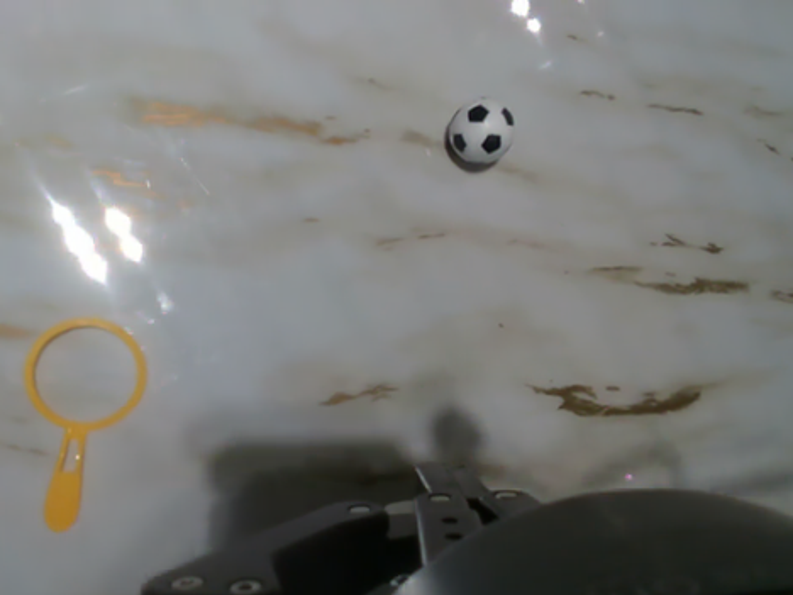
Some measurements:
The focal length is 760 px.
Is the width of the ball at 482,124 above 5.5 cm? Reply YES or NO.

NO

